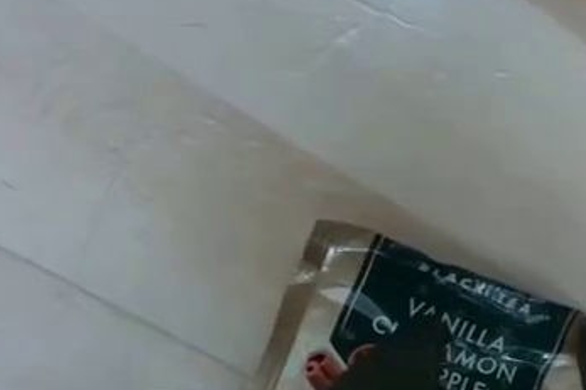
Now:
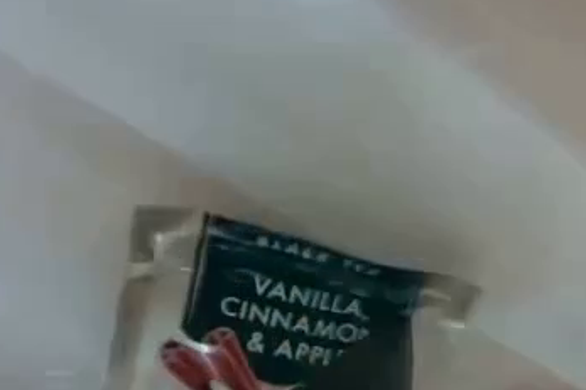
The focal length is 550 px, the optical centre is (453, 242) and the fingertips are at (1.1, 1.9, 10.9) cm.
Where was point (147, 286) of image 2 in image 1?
[309, 294]
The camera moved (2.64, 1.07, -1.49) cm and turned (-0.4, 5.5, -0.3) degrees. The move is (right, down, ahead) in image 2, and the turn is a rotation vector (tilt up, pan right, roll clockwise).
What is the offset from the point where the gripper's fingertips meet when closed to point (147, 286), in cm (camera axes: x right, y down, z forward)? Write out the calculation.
Same point in image 1: (309, 294)
Lens distortion: small
With the camera's turn undone = (309, 294) rotated by (0.4, -5.5, 0.3) degrees = (251, 291)
Shift in x = 251 − 147 = 104 px
Pixels from centre = 251 − 453 = -202 px
Depth = (focal length × move right − pixels from centre × move ahead) / shift = (550 × 2.64 − (-202) × (-1.49)) / 104 = (1452 − 300.98) / 104 = 1151.02 / 104 = 11.1 cm
Right of the camera = (x − centre x) × depth / focal length = (147 − 453) × 11.1 / 550 = -6.2 cm
Down from the camera = (y − centre y) × depth / focal length = (286 − 242) × 11.1 / 550 = 0.9 cm
Offset = (right, down, depth) − fingertips = (-6.2, 0.9, 11.1) − (1.1, 1.9, 10.9) = (-7.3, -1.0, 0.2) cm
Would closing now pinch that exact spot? no
